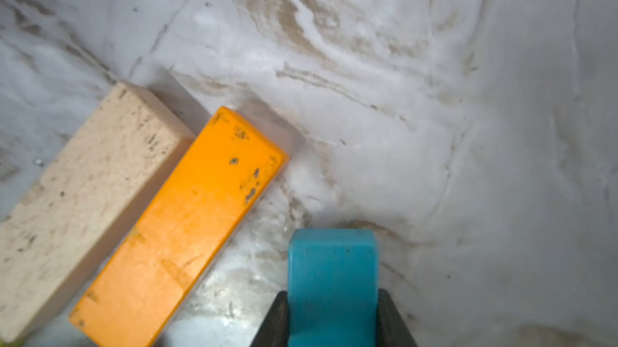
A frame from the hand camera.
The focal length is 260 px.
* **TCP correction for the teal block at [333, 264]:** 0.0 inches left, then 0.9 inches up.
